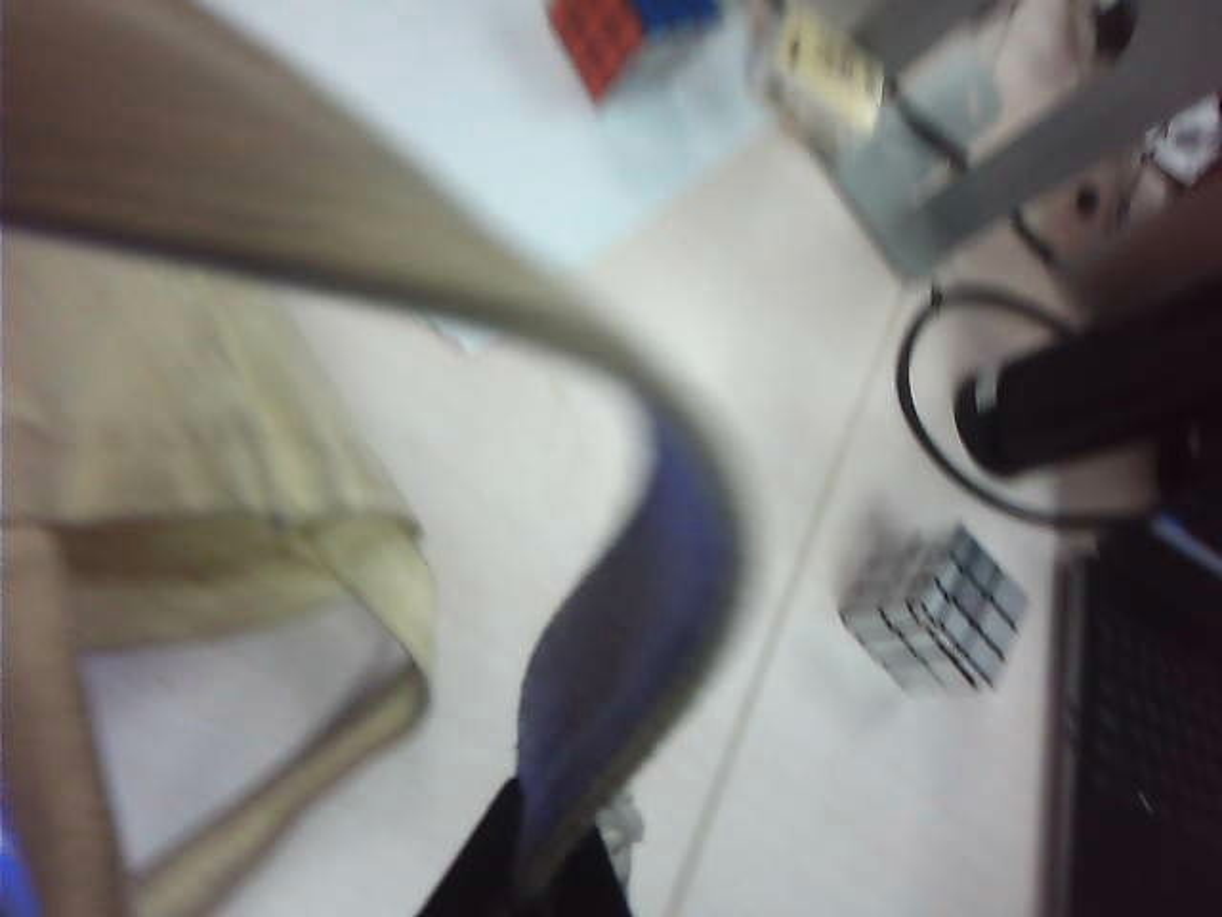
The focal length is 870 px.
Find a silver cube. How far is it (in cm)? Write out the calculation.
Position in the image: (936, 612)
Edges: (882, 667), (998, 565)
Apparent size = sqrt((998 - 882)**2 + (667 - 565)**2) = 154 px
True size ~ 8.2 cm
Depth = focal length * true size / apparent size = 870 * 8.2 / 154 = 46.3 cm
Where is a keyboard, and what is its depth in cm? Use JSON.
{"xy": [1146, 747], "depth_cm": 53.4}
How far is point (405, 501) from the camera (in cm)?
37.1
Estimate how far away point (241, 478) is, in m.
0.329
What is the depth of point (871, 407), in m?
0.525
